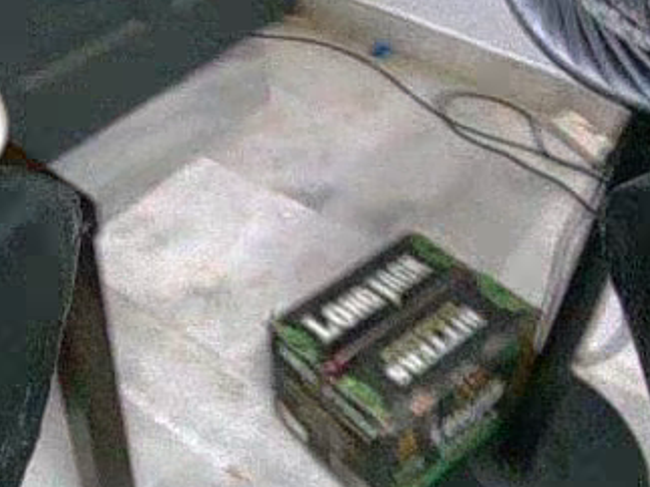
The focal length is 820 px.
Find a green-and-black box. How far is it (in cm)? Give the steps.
Position in the image: (401, 365)
Edge pixels: (304, 440), (499, 285)
Apparent size = √((499 − 304)² + (440 − 285)²) = 249 px
Actual size ≈ 26.8 cm
Depth = focal length × actual size / apparent size = 820 × 26.8 / 249 = 88.3 cm
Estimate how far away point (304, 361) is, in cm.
83.1
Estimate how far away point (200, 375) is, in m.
0.971
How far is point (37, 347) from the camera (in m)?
0.086
